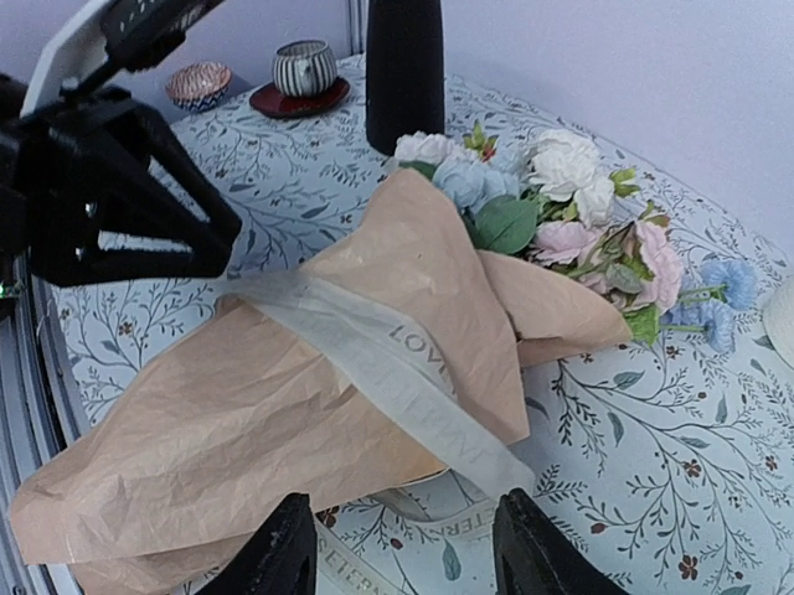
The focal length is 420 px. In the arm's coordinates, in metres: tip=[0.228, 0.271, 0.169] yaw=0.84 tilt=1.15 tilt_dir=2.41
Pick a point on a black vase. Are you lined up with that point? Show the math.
Black vase: pixel (406, 27)
Spot straight below the gripper: (404, 561)
Gap right in the image ≈ 0.011 m
Gap up in the image ≈ 0.422 m
Image right, in the arm's axes = (cos(yaw), sin(yaw)) = (cos(0.84), sin(0.84)) = (0.667, 0.745)
Image up, in the arm's axes = (-sin(yaw), cos(yaw)) = (-0.745, 0.667)
Move = gap right × image right + gap up × image up = 0.011 × (0.667, 0.745) + 0.422 × (-0.745, 0.667) = (-0.307, 0.290) m
Goal = tip + move = (0.228, 0.271) + (-0.307, 0.290) = (-0.079, 0.561) m
Distance to move = √((-0.307)² + 0.290²) = 0.422 m
Lined up (within 0.02 m)? 0.422 ≥ 0.02, so no
